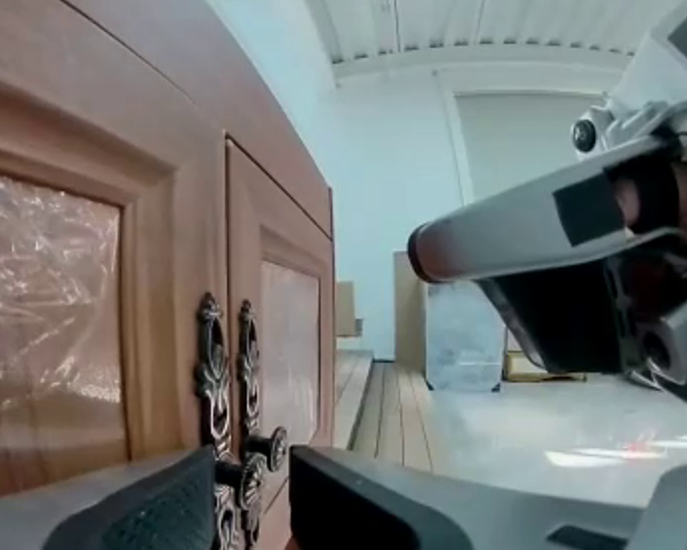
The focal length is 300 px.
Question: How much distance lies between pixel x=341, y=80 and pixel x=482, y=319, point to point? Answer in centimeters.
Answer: 266.0 cm

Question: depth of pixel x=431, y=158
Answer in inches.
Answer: 117.1 in

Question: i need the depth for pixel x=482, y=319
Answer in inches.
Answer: 89.3 in

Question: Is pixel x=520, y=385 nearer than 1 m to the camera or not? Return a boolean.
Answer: False

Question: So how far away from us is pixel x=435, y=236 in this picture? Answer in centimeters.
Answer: 13.1 cm

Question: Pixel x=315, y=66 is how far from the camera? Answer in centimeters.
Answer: 272.5 cm

